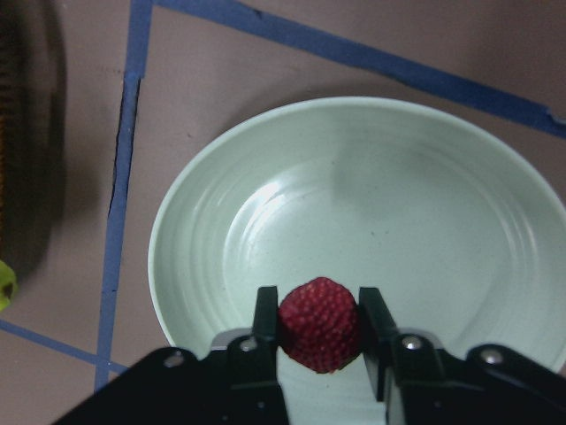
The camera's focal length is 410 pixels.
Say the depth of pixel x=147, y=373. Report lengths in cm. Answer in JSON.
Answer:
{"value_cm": 10.0}
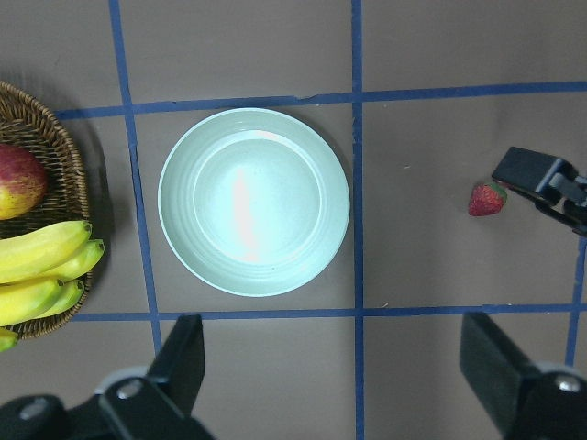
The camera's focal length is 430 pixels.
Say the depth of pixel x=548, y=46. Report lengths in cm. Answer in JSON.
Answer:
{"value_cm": 41.4}
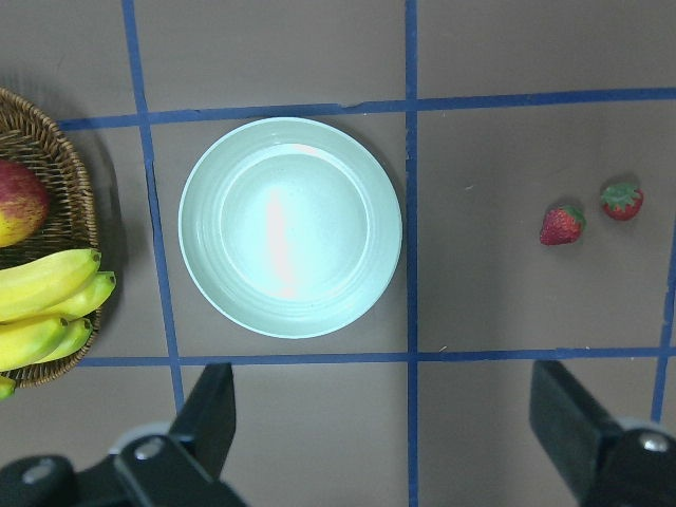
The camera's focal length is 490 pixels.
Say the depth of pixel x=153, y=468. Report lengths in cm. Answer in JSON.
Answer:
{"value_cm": 9.3}
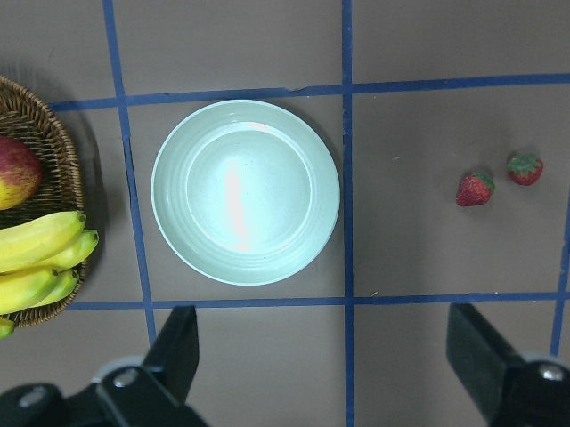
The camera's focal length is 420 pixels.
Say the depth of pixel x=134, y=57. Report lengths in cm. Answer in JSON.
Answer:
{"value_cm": 43.0}
